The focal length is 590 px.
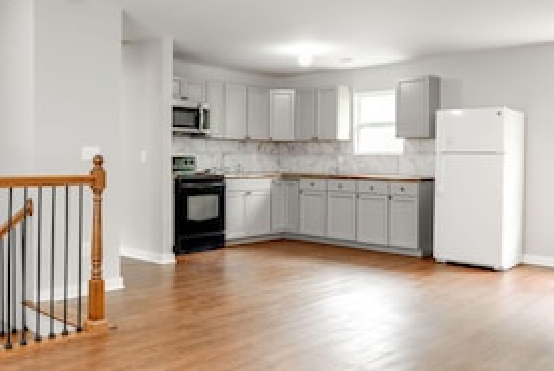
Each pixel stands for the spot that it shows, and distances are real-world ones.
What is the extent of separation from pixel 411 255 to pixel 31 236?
14.7 feet

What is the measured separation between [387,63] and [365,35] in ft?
6.08

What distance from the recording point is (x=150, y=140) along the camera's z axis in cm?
642

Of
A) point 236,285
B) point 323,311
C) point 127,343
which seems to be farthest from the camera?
point 236,285

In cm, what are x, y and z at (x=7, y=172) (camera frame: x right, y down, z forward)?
(-239, -12, 501)

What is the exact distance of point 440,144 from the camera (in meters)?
6.71

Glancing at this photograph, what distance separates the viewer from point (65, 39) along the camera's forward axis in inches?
189

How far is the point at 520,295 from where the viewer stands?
531cm

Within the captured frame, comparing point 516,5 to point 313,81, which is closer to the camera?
point 516,5

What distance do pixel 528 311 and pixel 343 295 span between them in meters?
1.45

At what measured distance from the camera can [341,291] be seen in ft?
17.5

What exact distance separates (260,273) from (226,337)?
7.17ft

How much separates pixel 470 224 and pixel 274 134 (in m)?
3.19

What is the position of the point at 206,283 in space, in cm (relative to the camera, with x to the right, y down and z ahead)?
(-68, 91, 551)

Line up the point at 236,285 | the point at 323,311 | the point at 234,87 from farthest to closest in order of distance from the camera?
the point at 234,87, the point at 236,285, the point at 323,311

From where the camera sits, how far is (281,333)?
13.2ft

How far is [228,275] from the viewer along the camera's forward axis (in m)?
5.91

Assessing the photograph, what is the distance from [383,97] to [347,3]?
3398 millimetres

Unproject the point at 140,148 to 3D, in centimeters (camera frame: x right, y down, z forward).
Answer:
(-157, -43, 655)

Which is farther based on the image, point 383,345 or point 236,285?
point 236,285

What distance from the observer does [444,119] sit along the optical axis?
21.9 ft

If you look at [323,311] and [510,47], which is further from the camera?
[510,47]

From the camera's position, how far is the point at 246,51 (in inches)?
277
